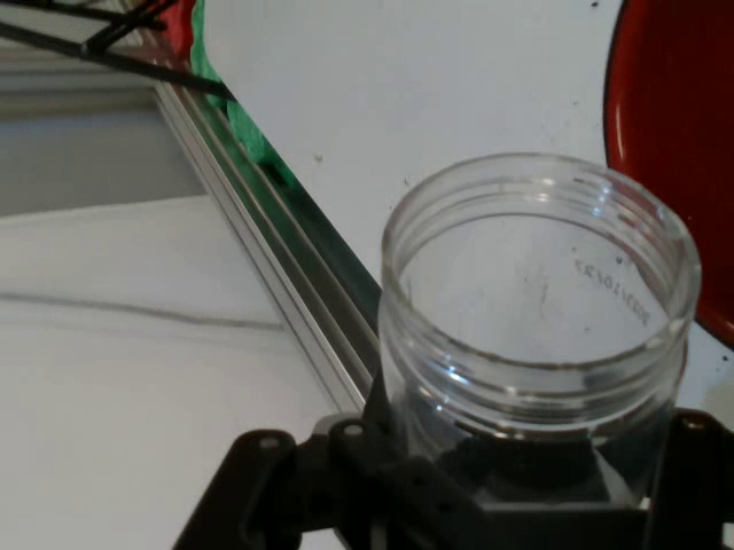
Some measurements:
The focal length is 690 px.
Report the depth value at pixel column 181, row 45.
Roughly 1.004 m from the viewpoint.
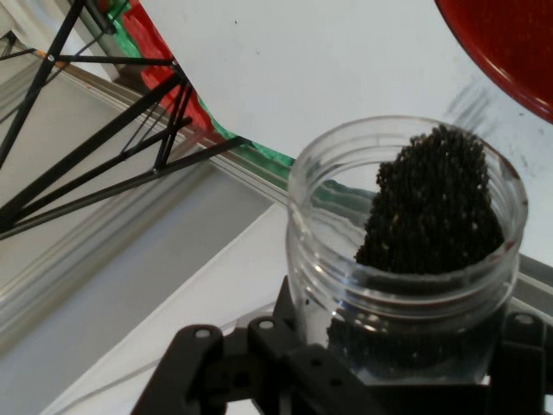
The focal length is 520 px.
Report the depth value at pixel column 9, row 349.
Roughly 0.980 m from the viewpoint.
